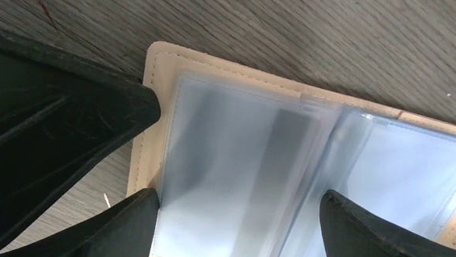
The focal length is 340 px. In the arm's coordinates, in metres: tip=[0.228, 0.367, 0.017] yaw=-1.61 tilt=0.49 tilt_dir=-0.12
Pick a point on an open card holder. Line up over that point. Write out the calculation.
Open card holder: pixel (321, 168)
Where the gripper would land: (236, 196)
Offset right in the image ≈ 0.037 m
Offset up in the image ≈ 0.013 m
Image right, in the arm's axes = (cos(yaw), sin(yaw)) = (cos(-1.61), sin(-1.61)) = (-0.039, -0.999)
Image up, in the arm's axes = (-sin(yaw), cos(yaw)) = (0.999, -0.039)
Move = offset right × image right + offset up × image up = 0.037 × (-0.039, -0.999) + 0.013 × (0.999, -0.039) = (0.012, -0.037) m
Goal = tip + move = (0.228, 0.367) + (0.012, -0.037) = (0.240, 0.330) m
Distance to move = √(0.012² + (-0.037)²) = 0.039 m
Lined up already (within 0.02 m)? 0.039 ≥ 0.02, so no
